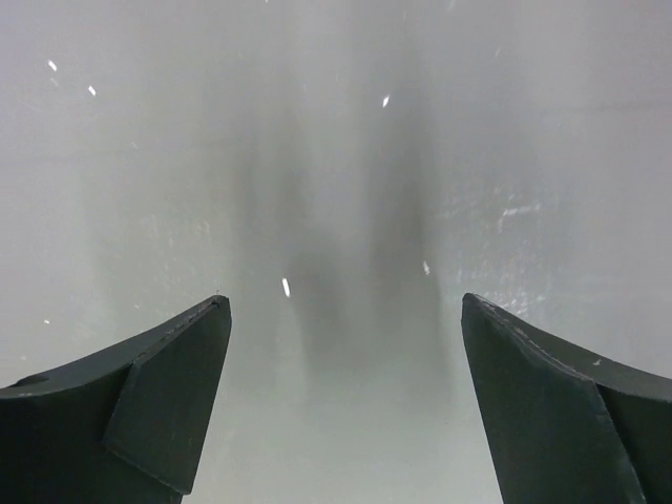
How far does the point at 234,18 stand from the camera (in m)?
0.17

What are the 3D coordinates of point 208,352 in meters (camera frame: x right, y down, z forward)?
(-0.041, 0.031, 0.127)

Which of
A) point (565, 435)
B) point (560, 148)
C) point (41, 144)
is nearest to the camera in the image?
point (565, 435)

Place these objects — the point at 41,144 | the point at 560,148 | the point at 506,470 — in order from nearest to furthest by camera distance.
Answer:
the point at 506,470 < the point at 560,148 < the point at 41,144

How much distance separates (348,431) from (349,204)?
10.4 cm

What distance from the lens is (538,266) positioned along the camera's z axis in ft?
0.56

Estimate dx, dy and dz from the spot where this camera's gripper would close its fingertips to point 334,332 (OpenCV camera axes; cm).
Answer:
(-0.4, 1.6, 3.4)

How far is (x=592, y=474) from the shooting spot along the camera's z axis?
7.0 centimetres

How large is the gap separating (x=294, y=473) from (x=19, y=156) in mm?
195

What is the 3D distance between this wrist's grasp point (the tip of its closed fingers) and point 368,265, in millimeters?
34

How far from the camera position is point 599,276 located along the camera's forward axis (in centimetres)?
16.9

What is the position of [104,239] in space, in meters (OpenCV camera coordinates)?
(-0.109, -0.006, 0.188)

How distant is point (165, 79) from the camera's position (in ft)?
0.58

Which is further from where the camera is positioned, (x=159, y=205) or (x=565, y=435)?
(x=159, y=205)

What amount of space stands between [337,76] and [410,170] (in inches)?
1.95

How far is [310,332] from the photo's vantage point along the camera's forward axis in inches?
7.25

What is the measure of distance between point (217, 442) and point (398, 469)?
0.283 feet

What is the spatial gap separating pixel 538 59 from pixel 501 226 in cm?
6.8

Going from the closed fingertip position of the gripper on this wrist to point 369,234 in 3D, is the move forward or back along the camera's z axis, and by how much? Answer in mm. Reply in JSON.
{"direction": "forward", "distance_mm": 27}

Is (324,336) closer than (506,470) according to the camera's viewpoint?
No

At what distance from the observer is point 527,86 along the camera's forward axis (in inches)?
6.44

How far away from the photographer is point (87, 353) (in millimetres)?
196

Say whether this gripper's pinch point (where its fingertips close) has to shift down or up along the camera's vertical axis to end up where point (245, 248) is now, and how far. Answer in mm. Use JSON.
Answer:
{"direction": "up", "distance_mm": 21}

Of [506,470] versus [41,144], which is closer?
[506,470]

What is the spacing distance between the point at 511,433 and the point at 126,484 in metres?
0.09

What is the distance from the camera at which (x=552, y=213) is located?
168mm

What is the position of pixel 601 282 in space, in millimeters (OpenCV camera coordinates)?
(108, 13, 170)
